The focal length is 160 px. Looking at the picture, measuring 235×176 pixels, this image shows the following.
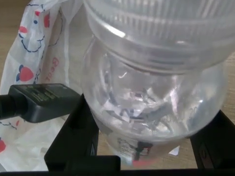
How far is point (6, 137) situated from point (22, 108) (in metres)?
0.114

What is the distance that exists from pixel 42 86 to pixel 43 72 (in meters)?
0.061

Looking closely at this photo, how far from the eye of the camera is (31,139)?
29.4 centimetres

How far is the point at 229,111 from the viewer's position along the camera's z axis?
0.675 feet

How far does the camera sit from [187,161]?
22.7 centimetres

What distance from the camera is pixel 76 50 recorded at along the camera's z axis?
0.301 m

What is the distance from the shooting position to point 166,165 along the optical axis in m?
0.238

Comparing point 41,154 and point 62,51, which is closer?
point 41,154

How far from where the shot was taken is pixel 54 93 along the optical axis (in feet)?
0.890

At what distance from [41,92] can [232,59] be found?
278 millimetres

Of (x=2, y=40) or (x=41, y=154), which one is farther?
(x=2, y=40)

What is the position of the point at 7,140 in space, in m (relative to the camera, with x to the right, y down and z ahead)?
(-0.193, 0.092, 0.293)

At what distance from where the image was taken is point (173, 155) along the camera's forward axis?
0.234 metres

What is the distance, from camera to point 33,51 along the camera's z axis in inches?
11.84

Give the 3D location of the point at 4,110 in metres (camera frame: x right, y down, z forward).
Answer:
(-0.138, 0.028, 0.204)

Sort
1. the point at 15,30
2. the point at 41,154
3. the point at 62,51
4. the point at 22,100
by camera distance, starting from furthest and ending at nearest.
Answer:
the point at 15,30
the point at 62,51
the point at 41,154
the point at 22,100

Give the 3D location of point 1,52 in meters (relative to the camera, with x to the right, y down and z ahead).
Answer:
(-0.274, -0.085, 0.394)

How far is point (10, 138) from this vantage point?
297 mm

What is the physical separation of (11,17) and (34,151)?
12.02 inches

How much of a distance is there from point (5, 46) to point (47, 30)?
0.163 m

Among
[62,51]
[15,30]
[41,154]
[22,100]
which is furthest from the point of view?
[15,30]

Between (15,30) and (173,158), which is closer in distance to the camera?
(173,158)

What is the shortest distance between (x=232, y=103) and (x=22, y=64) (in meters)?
0.342
